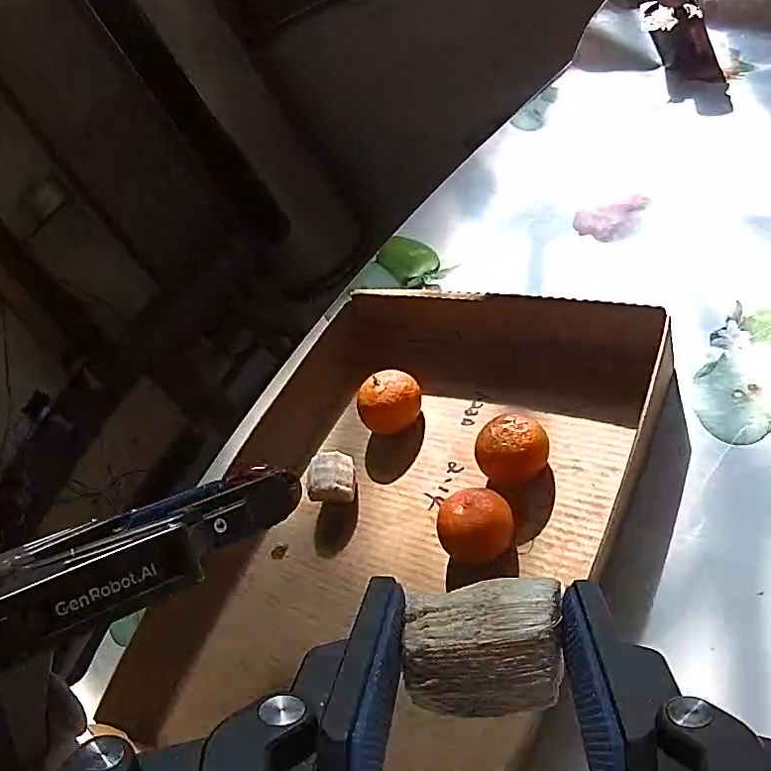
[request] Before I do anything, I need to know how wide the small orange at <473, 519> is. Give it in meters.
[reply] 0.033
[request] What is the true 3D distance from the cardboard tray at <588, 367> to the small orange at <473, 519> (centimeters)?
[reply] 10.7
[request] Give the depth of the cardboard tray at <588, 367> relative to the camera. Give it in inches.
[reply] 12.1
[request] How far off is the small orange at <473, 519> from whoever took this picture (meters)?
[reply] 0.251
